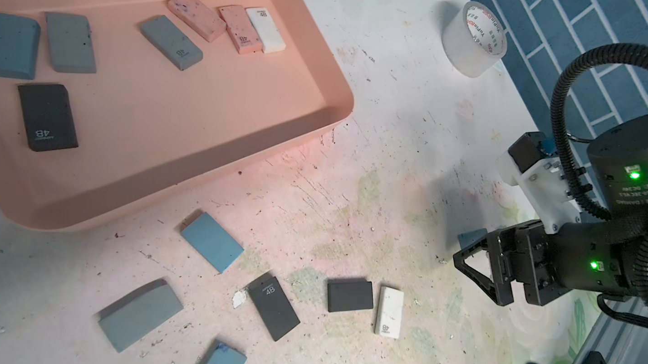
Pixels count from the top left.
Report the longest visible dimension of the dark eraser seen at (50, 132). (Unit: cm) 4.9 centimeters
In three-dimensional space, how far apart are the salmon-pink storage box seen at (168, 126) and the dark eraser seen at (50, 132)? (Unit: cm) 7.3 centimeters
